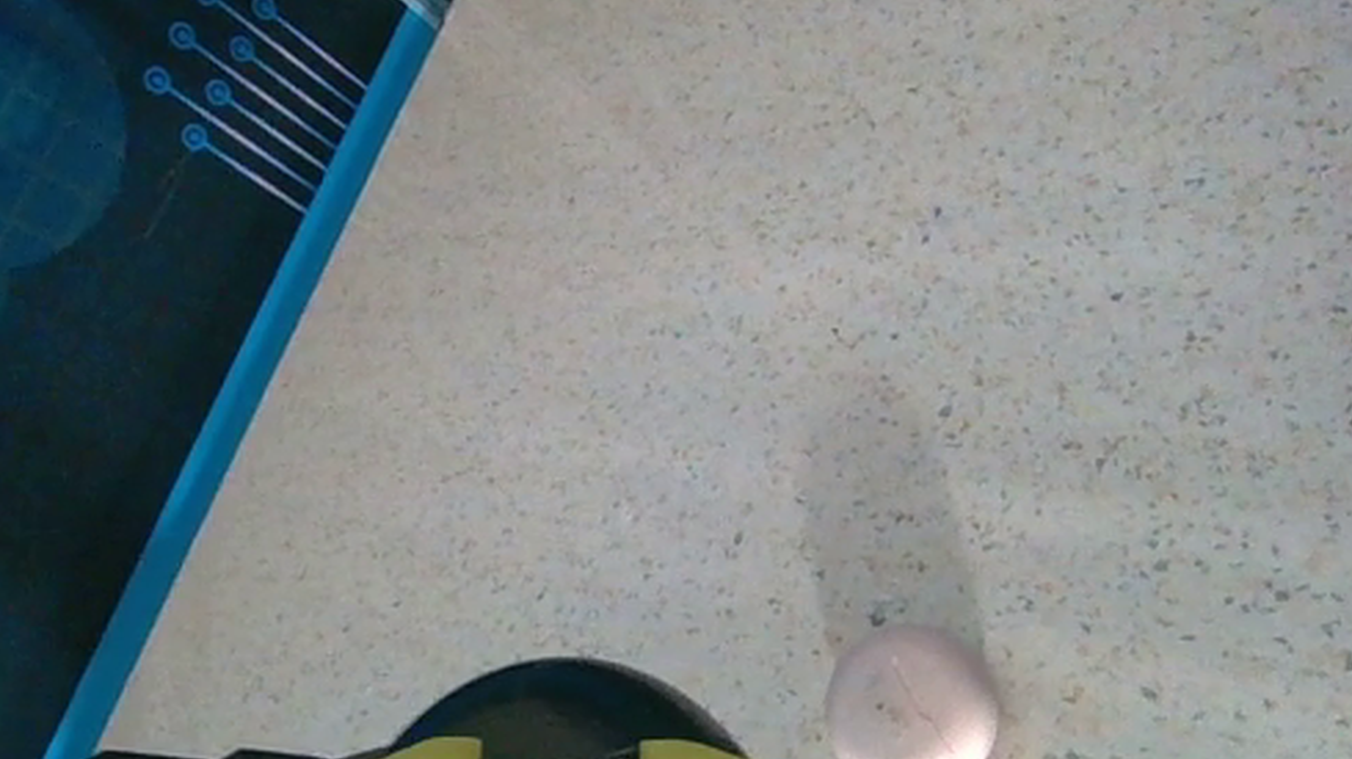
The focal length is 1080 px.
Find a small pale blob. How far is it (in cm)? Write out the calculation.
Pixel: (909, 702)
Edges: (826, 712), (997, 712)
Size in pixels = 997 − 826 = 171 px
True size ≈ 4.8 cm
Distance = focal length × true size ÷ size in pixels = 1080 × 4.8 ÷ 171 = 30.3 cm
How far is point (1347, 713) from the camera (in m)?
0.253
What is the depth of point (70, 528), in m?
0.706
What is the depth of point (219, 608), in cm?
61.5
